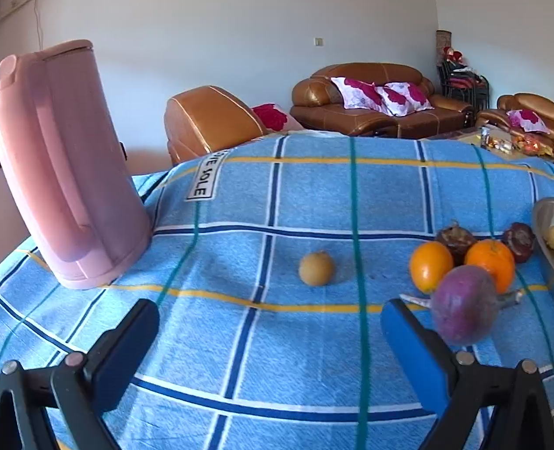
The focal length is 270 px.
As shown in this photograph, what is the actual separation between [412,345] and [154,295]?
0.193m

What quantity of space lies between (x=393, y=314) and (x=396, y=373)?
0.228 feet

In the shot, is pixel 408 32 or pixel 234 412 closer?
pixel 234 412

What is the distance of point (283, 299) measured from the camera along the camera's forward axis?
0.651 feet

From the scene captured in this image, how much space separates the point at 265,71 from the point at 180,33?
0.860 m

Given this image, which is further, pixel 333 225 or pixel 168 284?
pixel 333 225

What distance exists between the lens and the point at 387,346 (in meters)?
0.152

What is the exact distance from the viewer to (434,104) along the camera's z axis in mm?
2590

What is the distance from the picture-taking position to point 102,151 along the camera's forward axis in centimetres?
20.1

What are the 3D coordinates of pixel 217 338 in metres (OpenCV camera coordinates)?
(-0.039, 0.076, 0.166)

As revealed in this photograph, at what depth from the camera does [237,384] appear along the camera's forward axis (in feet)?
0.458

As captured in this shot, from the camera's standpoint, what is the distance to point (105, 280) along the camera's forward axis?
225 mm

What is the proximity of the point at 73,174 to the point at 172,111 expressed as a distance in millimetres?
1418

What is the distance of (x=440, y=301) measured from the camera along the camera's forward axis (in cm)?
13.9

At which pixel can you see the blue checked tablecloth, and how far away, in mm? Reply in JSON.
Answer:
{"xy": [321, 197], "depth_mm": 258}

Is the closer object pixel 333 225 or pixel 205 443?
pixel 205 443

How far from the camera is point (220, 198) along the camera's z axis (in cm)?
26.7

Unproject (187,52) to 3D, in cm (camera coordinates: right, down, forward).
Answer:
(-73.3, -143.4, 180.4)
